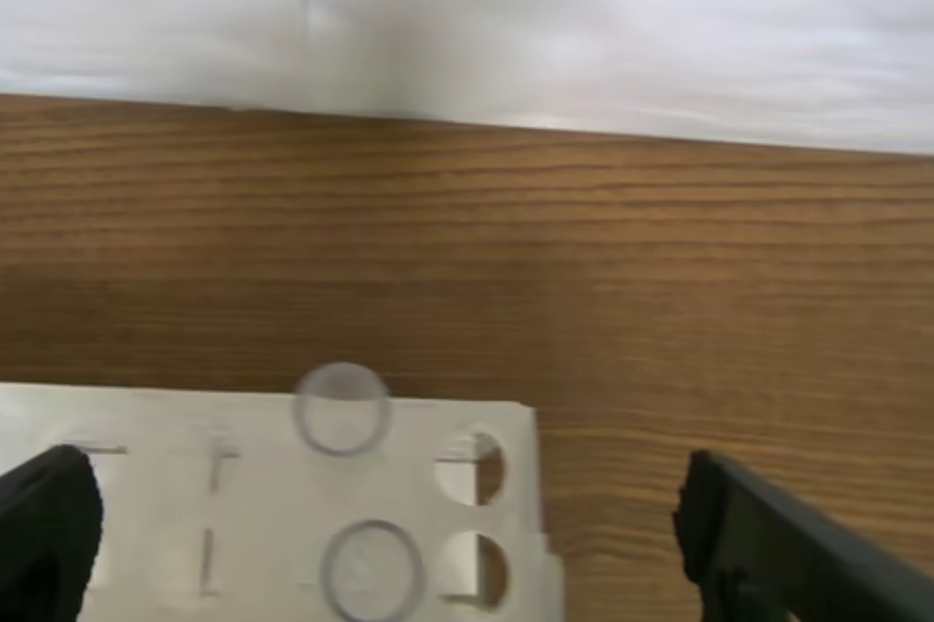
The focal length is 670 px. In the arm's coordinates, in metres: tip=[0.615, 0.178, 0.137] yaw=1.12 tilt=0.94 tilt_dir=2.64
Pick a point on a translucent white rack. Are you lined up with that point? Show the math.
Translucent white rack: at (295, 522)
Going straight down, the gripper lands at: (370, 527)
Error right in the image ≈ -0.017 m
Error up in the image ≈ 0.000 m
Image right, in the arm's axes = (cos(yaw), sin(yaw)) = (cos(1.12), sin(1.12)) = (0.436, 0.900)
Image up, in the arm's axes = (-sin(yaw), cos(yaw)) = (-0.900, 0.436)
Move = error right * image right + error up * image up = -0.017 * (0.436, 0.900) + 0.000 * (-0.900, 0.436) = (-0.007, -0.015) m
Target = tip + move = (0.615, 0.178) + (-0.007, -0.015) = (0.608, 0.163) m
Distance to move = sqrt((-0.007)^2 + (-0.015)^2) = 0.017 m
Lined up (within 0.02 m)? 0.017 < 0.02, so yes
